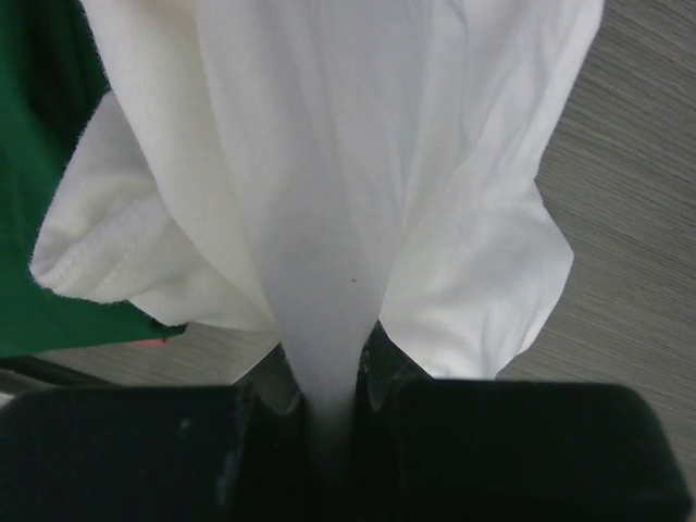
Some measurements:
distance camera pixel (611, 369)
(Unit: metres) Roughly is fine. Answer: around 0.29 m
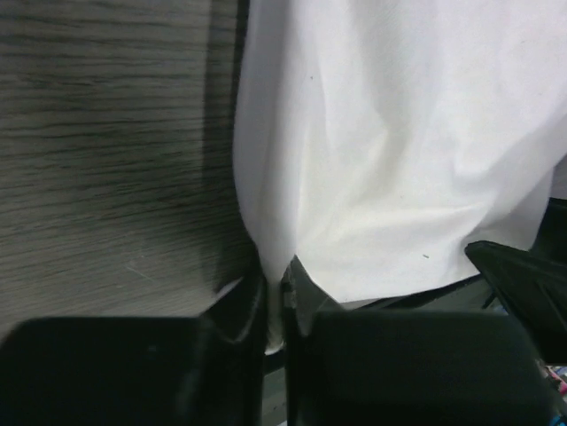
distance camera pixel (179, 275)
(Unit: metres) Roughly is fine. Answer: around 0.13 m
